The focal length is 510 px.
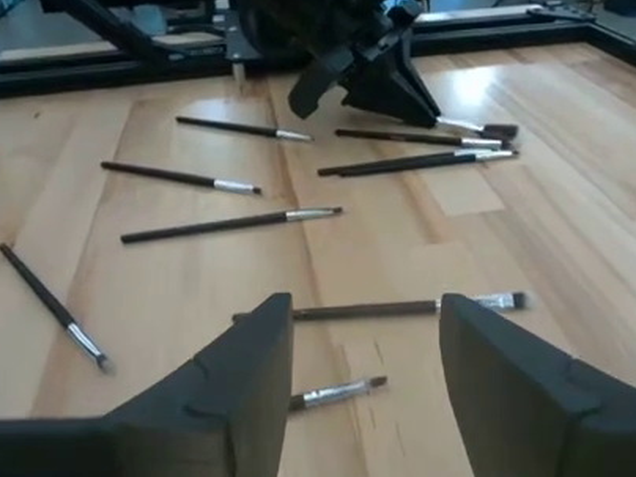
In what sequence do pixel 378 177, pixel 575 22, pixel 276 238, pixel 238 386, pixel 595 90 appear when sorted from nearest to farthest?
pixel 238 386 → pixel 276 238 → pixel 378 177 → pixel 595 90 → pixel 575 22

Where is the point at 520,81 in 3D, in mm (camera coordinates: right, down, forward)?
(203, -158, 505)

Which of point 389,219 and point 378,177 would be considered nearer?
point 389,219

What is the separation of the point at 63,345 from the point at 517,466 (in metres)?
0.240

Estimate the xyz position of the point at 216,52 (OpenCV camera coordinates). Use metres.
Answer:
(-0.109, -0.200, 0.546)

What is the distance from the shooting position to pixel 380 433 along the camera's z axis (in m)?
0.211

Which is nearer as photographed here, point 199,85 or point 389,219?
point 389,219

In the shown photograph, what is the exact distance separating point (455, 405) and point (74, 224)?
0.309 m

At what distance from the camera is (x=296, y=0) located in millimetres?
396

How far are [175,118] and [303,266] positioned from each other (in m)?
0.244

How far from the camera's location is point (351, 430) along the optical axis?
21.3cm

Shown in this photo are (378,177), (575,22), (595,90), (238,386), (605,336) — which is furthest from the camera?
(575,22)

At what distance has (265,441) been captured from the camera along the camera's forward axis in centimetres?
7.6

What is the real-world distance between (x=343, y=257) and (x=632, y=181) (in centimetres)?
21.6

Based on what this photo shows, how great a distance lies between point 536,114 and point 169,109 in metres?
0.336

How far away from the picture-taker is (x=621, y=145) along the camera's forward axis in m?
0.392

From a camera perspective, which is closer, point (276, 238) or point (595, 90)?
point (276, 238)

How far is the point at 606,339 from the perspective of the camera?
0.244 m

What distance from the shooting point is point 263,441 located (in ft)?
0.243

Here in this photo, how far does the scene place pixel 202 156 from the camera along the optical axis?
406mm

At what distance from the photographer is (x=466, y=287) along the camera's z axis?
27.7cm

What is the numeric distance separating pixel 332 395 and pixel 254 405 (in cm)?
16.6

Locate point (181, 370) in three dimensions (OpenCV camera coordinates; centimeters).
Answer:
(-1.8, 1.8, 7.0)
